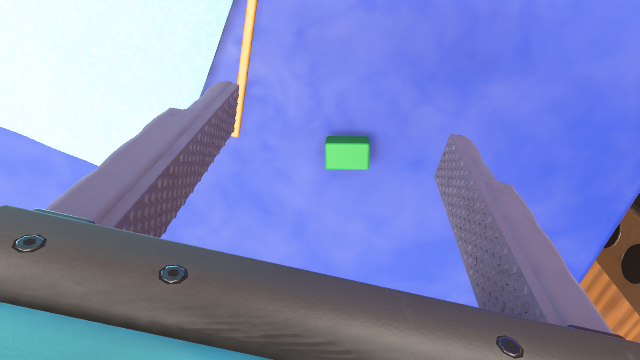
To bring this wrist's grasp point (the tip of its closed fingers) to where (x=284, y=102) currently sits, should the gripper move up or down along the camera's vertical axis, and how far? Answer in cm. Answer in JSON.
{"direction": "up", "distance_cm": 2.9}

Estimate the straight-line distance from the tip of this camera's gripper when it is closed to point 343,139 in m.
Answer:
0.084

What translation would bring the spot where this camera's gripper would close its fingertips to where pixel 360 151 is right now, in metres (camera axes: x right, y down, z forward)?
(0.017, 0.004, 0.079)

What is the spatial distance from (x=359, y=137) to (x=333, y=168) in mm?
28

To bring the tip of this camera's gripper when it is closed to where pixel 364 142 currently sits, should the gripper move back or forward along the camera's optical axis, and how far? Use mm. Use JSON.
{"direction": "forward", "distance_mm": 78}

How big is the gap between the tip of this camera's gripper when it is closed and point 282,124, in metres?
0.098

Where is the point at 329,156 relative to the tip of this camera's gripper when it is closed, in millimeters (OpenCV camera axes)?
(-3, 7, 82)

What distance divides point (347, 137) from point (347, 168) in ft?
0.070

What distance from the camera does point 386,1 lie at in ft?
0.841

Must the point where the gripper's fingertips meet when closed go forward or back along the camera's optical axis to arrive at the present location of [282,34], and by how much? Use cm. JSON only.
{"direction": "forward", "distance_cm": 6.3}

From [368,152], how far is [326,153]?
0.028 metres

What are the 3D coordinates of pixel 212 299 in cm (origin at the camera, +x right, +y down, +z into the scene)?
(-1.7, 1.9, 6.9)

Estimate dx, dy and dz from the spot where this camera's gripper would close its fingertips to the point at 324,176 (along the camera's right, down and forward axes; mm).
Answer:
(-6, 21, 107)

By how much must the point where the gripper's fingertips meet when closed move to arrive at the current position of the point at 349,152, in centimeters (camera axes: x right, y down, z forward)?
(1.0, 0.5, 8.0)

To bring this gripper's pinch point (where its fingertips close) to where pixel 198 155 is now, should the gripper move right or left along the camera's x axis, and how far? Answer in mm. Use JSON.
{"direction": "left", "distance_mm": 53}

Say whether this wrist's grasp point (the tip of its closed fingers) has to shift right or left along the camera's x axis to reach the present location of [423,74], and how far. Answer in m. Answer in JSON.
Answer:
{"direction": "right", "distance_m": 0.056}

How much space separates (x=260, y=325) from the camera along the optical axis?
0.218 ft

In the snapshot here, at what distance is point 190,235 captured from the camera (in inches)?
13.66

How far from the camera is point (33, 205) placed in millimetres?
345

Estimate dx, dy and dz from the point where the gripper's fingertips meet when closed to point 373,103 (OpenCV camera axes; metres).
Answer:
(0.026, -0.028, 0.079)
